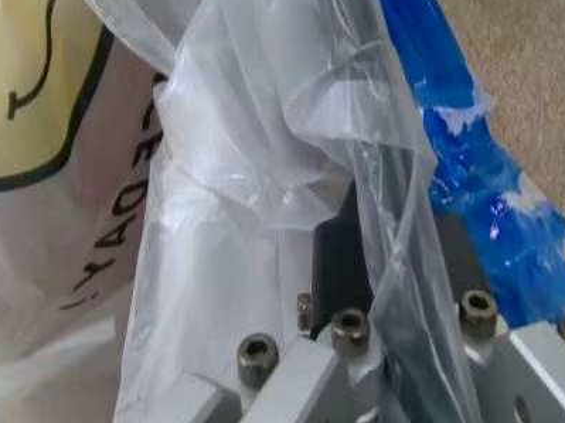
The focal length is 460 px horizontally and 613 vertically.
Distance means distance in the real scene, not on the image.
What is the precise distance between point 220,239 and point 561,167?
353 mm

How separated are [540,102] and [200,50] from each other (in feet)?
1.225

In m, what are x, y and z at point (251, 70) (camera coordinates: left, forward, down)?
(0.008, 0.120, -0.028)

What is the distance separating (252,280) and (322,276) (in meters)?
0.032

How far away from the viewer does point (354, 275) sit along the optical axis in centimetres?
10.2

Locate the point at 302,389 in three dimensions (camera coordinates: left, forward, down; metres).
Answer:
(-0.003, 0.074, 0.021)

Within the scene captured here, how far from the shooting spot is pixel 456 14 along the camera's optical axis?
1.520 ft

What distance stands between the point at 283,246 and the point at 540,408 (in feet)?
0.236

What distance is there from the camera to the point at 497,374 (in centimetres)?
8.2

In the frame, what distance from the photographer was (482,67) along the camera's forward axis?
433 mm

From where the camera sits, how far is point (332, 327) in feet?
0.295

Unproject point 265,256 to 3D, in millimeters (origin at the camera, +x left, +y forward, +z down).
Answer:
(4, 129, 9)

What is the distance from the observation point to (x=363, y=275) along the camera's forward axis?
0.102 meters

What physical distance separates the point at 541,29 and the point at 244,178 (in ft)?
1.313

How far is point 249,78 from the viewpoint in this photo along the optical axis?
0.398 ft

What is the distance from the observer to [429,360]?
9.1cm

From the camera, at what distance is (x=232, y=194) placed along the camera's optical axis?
130 millimetres
